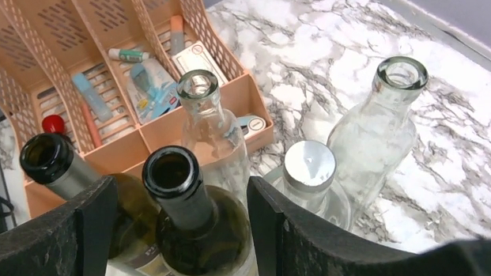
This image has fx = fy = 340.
<question>If the short bottle seen at (301, 179) were nudged slightly to the left from the camera's view, would the short bottle seen at (301, 179) and the wine bottle seen at (52, 164) end up further apart or closer together?</question>
<answer>closer together</answer>
<question>Packing a shelf left to right in the order shown in the photo, does the silver cap seen at (308, 157) go in before or after the wine bottle seen at (52, 164)?</question>
<answer>after</answer>
